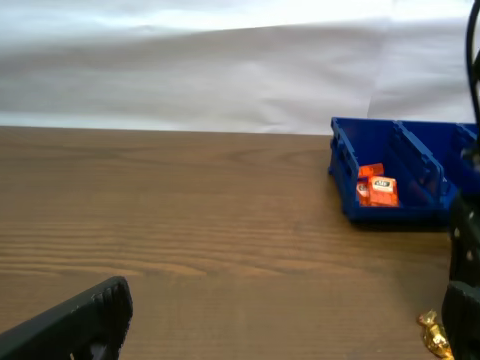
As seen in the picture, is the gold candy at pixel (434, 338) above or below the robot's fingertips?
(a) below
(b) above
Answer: (a)
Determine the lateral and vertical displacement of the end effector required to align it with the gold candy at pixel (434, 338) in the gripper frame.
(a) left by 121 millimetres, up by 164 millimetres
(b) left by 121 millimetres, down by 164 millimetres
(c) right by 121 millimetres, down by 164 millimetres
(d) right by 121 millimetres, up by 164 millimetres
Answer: (c)
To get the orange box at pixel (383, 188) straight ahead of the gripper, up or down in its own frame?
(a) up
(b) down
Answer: (b)
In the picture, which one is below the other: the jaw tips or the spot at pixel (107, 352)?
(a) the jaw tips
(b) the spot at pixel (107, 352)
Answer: (b)
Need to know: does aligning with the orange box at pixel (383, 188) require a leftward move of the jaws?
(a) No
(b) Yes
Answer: (a)
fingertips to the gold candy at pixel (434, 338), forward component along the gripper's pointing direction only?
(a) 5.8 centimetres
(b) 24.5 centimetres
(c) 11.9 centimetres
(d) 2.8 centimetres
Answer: (c)
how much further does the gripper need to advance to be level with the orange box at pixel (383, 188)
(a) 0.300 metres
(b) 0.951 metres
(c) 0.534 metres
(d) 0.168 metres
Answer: (a)
